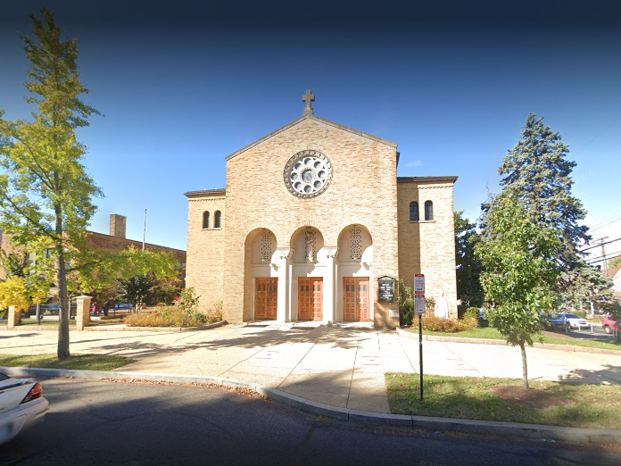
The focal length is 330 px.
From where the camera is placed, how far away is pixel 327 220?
63.1ft

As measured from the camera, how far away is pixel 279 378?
8433mm

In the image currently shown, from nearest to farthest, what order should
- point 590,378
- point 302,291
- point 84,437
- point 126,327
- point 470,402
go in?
point 84,437 → point 470,402 → point 590,378 → point 126,327 → point 302,291

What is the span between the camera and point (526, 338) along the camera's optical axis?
24.1ft

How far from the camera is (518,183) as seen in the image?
64.7 feet

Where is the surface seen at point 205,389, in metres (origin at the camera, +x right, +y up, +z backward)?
(-2.55, -3.81, -7.92)

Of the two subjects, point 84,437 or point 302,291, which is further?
point 302,291

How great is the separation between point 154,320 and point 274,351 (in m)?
9.10

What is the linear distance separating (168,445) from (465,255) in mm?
21478

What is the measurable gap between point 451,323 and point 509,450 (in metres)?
11.8

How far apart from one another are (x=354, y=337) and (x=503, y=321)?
822 centimetres

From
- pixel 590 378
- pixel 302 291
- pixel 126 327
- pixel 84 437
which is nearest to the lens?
pixel 84 437

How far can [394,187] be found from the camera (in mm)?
18756

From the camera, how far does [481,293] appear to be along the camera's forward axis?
813 inches

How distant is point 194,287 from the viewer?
2147 cm

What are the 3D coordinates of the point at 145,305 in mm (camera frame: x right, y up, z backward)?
(-12448, -5488, -24633)

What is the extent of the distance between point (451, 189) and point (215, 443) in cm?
1879

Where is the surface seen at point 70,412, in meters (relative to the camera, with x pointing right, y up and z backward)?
(-4.72, -3.54, -6.42)

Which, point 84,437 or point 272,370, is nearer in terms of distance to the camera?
point 84,437

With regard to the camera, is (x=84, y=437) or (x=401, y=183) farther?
(x=401, y=183)

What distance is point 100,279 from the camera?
10.9 m

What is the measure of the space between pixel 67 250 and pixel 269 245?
11499 mm

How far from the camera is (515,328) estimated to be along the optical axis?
24.0 feet
